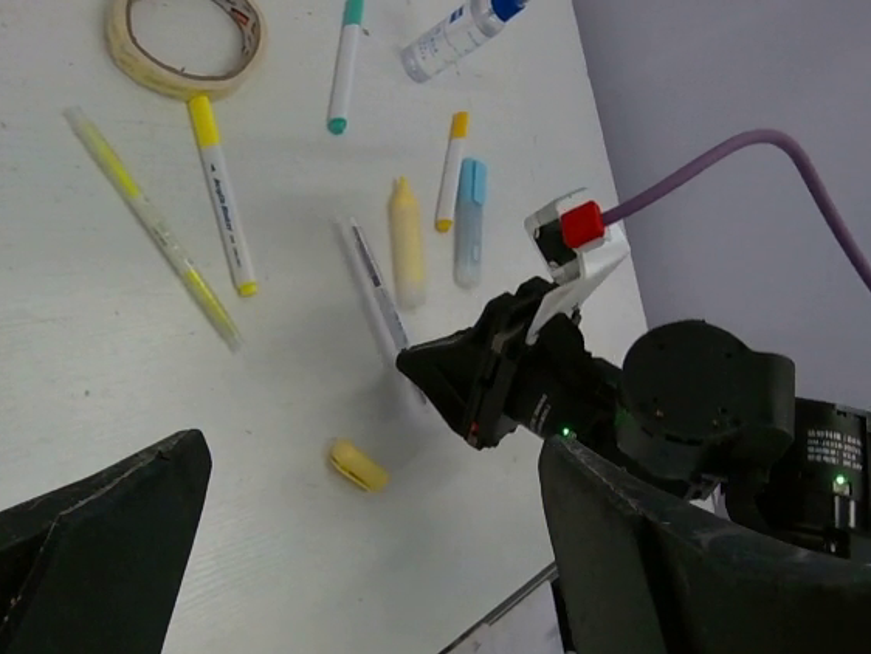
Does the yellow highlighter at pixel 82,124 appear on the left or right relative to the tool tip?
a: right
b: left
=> b
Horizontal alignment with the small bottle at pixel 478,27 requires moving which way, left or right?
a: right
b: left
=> a
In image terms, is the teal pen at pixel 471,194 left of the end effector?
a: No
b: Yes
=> a
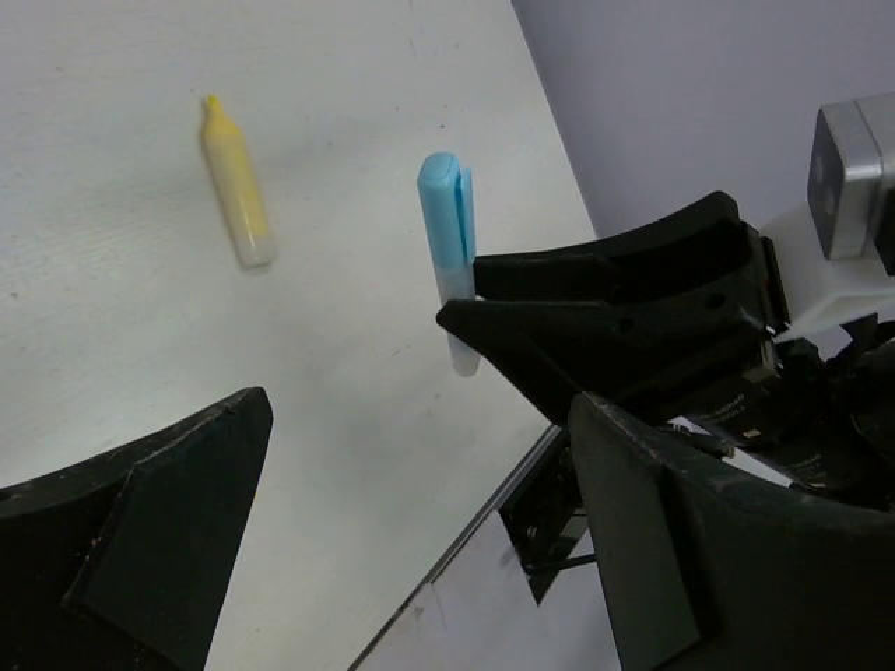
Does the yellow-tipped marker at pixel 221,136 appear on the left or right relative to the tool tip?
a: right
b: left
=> b
